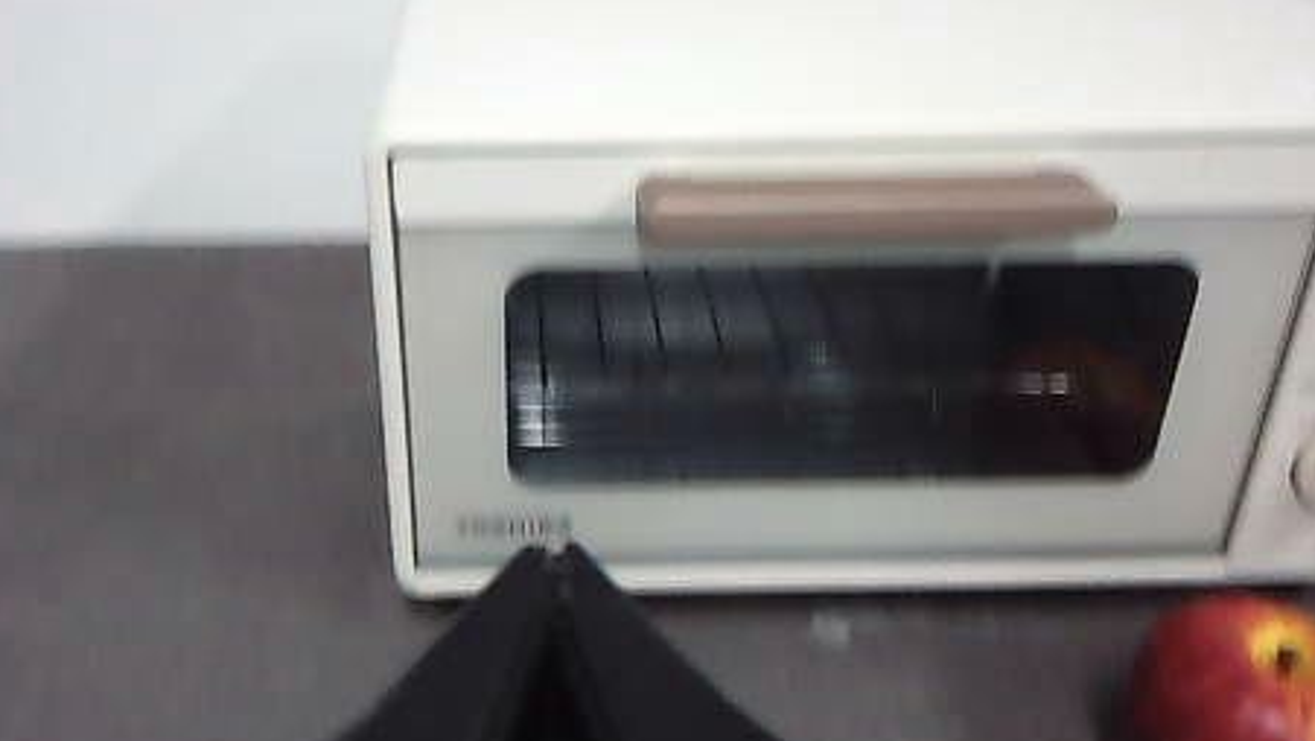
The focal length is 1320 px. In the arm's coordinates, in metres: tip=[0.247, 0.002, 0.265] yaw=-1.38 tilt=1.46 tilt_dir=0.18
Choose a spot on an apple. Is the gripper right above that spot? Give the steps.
Apple: at (1263, 716)
Going straight down, the gripper lands: below the picture
Offset right in the picture ≈ 0.207 m
Offset up in the picture ≈ 0.192 m
Picture right, in the arm's axes = (cos(yaw), sin(yaw)) = (cos(-1.38), sin(-1.38)) = (0.190, -0.982)
Picture up, in the arm's axes = (-sin(yaw), cos(yaw)) = (0.982, 0.190)
Move = offset right · picture right + offset up · picture up = 0.207 · (0.190, -0.982) + 0.192 · (0.982, 0.190) = (0.228, -0.167) m
Goal = tip + move = (0.247, 0.002) + (0.228, -0.167) = (0.475, -0.165) m
Length of the move = √(0.228² + (-0.167)²) = 0.283 m
Lined up (within 0.02 m)? 0.283 ≥ 0.02, so no
